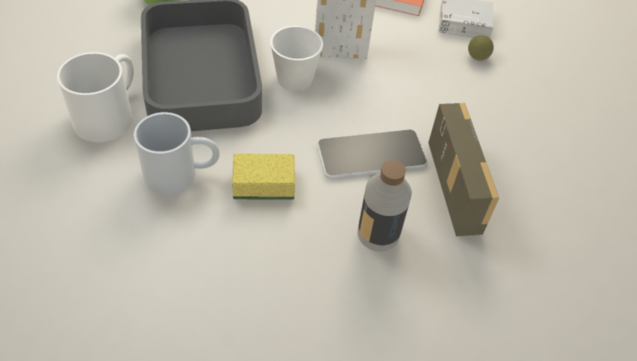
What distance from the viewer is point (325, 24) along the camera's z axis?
107.9 cm

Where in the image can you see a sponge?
[263,176]

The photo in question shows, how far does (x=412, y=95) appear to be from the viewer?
3.570 ft

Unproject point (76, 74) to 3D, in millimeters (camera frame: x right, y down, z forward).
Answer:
(-352, -153, 974)

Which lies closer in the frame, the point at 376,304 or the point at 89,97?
the point at 376,304

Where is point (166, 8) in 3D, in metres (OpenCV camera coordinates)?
(-0.254, -0.287, 1.119)

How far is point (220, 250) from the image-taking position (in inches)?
34.67

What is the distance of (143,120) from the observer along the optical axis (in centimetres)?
89.8

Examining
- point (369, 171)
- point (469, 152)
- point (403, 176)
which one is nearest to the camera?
point (403, 176)

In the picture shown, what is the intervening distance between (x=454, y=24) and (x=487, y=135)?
244mm

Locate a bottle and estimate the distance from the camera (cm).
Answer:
(384, 207), 82.1 cm

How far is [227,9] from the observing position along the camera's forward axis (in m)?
1.142

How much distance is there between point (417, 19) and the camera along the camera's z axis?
1.213 meters

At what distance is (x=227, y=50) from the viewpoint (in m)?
1.123

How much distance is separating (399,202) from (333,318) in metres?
0.165

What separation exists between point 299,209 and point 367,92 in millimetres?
263

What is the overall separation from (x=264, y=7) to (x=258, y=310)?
602 millimetres

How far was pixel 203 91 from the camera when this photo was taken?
1.059 metres

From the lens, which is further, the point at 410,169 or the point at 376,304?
the point at 410,169
